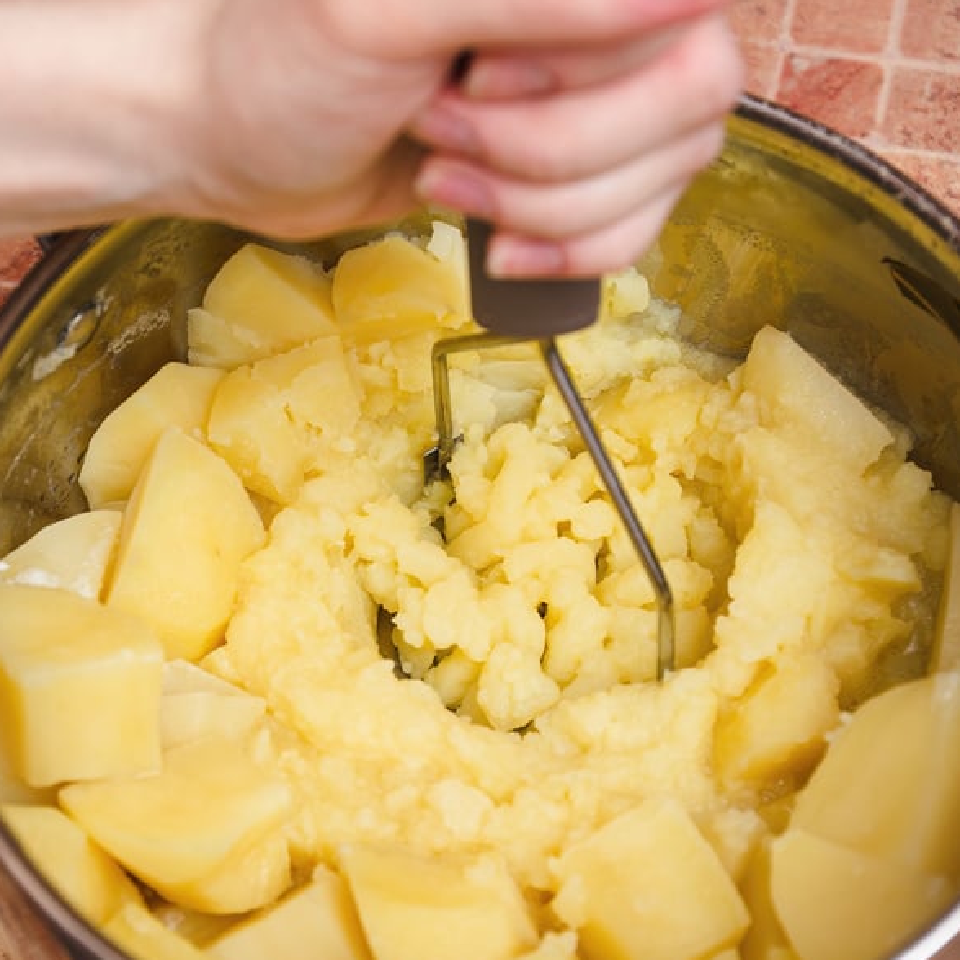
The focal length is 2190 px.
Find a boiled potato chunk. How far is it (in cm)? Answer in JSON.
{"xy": [182, 812], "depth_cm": 46.1}
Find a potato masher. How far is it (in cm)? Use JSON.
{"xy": [542, 327], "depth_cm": 43.3}
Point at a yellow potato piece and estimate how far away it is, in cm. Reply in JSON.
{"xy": [915, 777], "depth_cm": 45.4}
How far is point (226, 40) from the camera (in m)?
0.411
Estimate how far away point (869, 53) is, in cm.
65.4
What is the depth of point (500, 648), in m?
0.517
